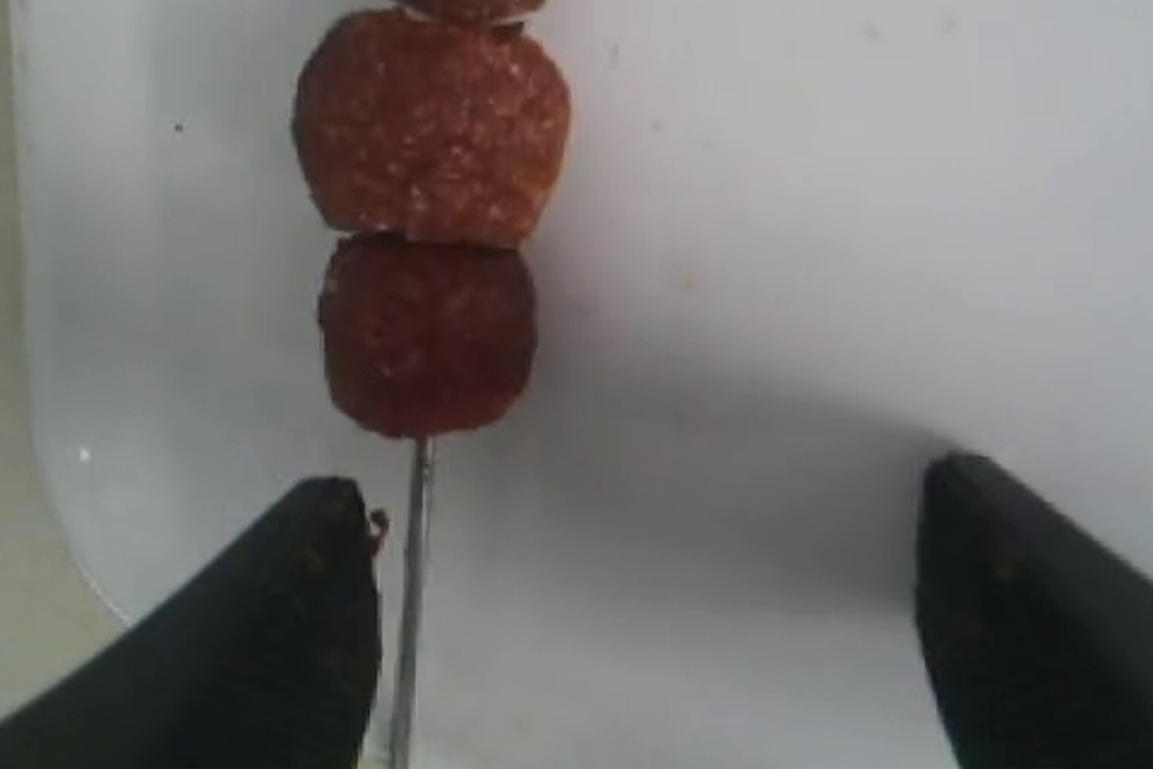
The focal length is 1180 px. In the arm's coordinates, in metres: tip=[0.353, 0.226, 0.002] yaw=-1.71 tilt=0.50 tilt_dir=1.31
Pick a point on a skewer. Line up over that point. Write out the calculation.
Skewer: at (416, 537)
Spot straight below the gripper: (716, 479)
Error right in the image ~ -0.041 m
Error up in the image ~ -0.019 m
Image right, in the arm's axes = (cos(yaw), sin(yaw)) = (cos(-1.71), sin(-1.71)) = (-0.139, -0.990)
Image up, in the arm's axes = (-sin(yaw), cos(yaw)) = (0.990, -0.139)
Move = error right * image right + error up * image up = -0.041 * (-0.139, -0.990) + (-0.019) * (0.990, -0.139) = (-0.013, 0.043) m
Target = tip + move = (0.353, 0.226) + (-0.013, 0.043) = (0.340, 0.269) m
Distance to move = sqrt((-0.013)**2 + 0.043**2) = 0.045 m
Lined up before moving (within 0.02 m)? 0.045 >= 0.02, so no
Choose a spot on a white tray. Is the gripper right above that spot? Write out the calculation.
White tray: at (971, 20)
Spot straight below the gripper: (716, 479)
Error right in the image ~ 0.023 m
Error up in the image ~ 0.054 m
Image right, in the arm's axes = (cos(yaw), sin(yaw)) = (cos(-1.71), sin(-1.71)) = (-0.139, -0.990)
Image up, in the arm's axes = (-sin(yaw), cos(yaw)) = (0.990, -0.139)
Move = error right * image right + error up * image up = 0.023 * (-0.139, -0.990) + 0.054 * (0.990, -0.139) = (0.050, -0.030) m
Target = tip + move = (0.353, 0.226) + (0.050, -0.030) = (0.403, 0.196) m
Distance to move = sqrt(0.050**2 + (-0.030)**2) = 0.058 m
Lined up (within 0.02 m)? 0.058 >= 0.02, so no
